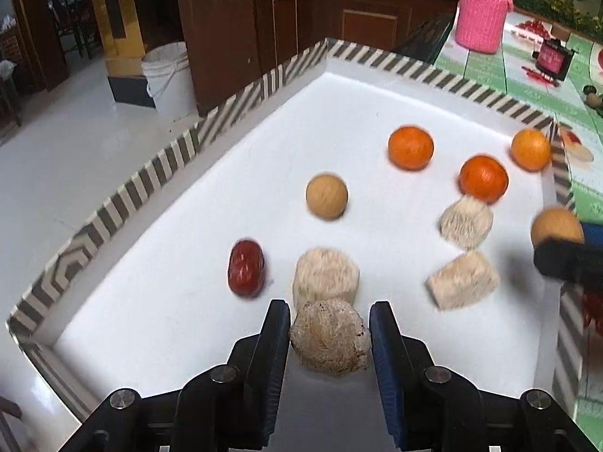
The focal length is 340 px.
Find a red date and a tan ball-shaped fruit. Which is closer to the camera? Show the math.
Red date: pixel (246, 268), depth ≈ 14.4 cm
Tan ball-shaped fruit: pixel (325, 195), depth ≈ 17.5 cm
Compare the depths: 14.4 < 17.5
Answer: red date
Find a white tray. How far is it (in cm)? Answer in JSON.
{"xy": [157, 169], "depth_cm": 16.2}
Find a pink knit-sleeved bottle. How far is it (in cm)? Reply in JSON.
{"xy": [484, 2], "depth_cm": 37.7}
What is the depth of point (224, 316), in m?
0.147
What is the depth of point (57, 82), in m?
2.254
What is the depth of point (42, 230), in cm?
112.2
